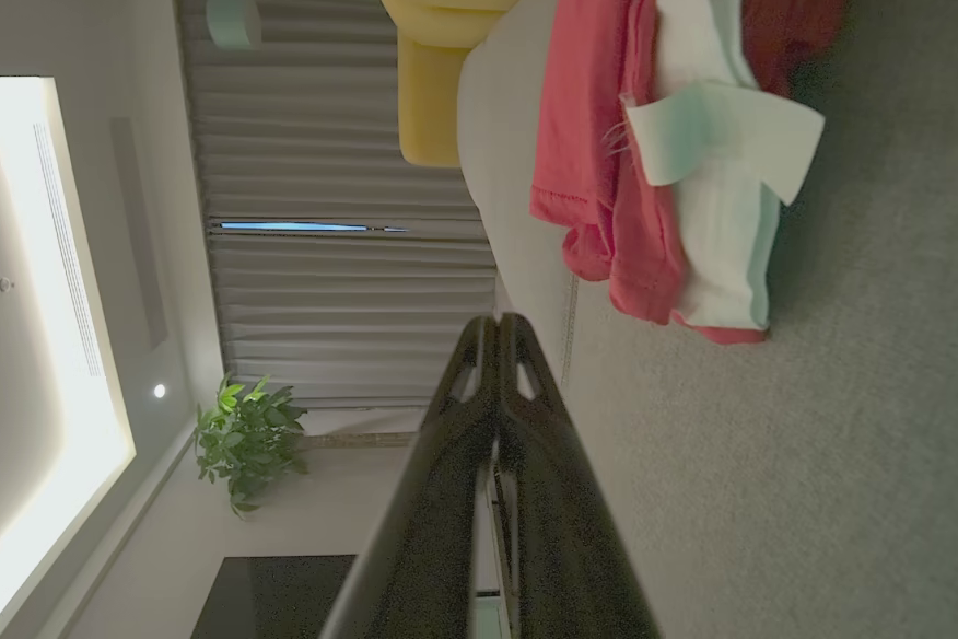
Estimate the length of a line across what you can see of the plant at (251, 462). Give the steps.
Actual size ≈ 72.8 cm
Opposite edges: (250, 392), (252, 510)
Size in the image = √((252 − 250)² + (510 − 392)²) = 118 px
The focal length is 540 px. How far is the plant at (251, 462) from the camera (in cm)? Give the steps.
Depth = focal length × actual size / size in the image = 540 × 72.8 / 118 = 333.2 cm
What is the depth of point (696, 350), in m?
0.240
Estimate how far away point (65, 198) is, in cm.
269.1
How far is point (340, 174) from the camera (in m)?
3.647
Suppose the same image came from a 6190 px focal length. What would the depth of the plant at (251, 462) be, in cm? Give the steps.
Depth = focal length × actual size / size in the image = 6190 × 72.8 / 118 = 3818.9 cm
